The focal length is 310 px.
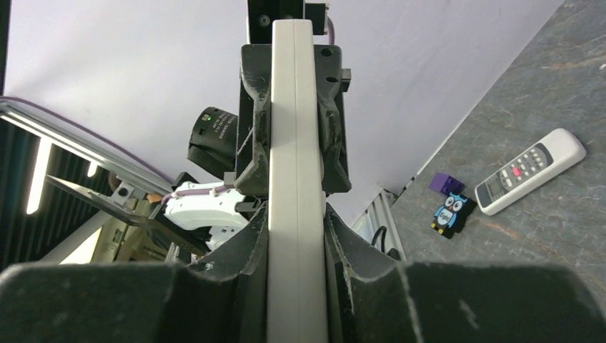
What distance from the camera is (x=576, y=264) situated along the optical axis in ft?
0.981

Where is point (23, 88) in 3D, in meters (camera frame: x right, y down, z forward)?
(-0.662, -0.199, 0.729)

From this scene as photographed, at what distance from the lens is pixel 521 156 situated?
0.406 meters

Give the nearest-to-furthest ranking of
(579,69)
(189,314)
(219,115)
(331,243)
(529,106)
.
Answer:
(189,314), (331,243), (219,115), (579,69), (529,106)

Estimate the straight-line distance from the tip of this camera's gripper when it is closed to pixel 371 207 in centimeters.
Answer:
66.7

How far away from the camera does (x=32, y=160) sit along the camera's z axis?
2745mm

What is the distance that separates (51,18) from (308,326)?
33.81 inches

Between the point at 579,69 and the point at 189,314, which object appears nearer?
the point at 189,314

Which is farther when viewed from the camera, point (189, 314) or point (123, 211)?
point (123, 211)

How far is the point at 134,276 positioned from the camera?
0.109 ft

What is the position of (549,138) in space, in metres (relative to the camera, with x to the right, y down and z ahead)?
(0.307, -0.042, 0.379)

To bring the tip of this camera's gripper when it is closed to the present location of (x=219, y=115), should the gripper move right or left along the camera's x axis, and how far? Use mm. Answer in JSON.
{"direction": "left", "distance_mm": 75}

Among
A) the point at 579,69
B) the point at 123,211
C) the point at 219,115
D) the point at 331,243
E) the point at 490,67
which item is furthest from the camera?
the point at 123,211

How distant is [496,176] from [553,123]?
0.317 feet

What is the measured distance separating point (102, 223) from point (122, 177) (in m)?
4.257

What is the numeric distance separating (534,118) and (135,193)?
86.3 centimetres

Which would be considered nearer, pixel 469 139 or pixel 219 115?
pixel 219 115

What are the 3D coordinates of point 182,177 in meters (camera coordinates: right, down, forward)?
(-0.192, 0.008, 0.497)

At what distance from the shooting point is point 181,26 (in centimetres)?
64.1

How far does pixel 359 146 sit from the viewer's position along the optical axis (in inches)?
28.74

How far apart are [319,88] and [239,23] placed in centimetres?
54.2

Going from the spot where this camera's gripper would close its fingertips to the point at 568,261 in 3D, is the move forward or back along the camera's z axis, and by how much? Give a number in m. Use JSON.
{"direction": "forward", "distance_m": 0.157}

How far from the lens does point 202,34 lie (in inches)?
25.42

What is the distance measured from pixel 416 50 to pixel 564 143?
35.1 centimetres

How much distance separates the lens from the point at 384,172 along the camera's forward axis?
75.7 cm

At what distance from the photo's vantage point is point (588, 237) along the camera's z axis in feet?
0.990

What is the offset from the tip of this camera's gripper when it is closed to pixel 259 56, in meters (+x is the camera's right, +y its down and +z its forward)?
(-0.025, -0.092, 0.050)
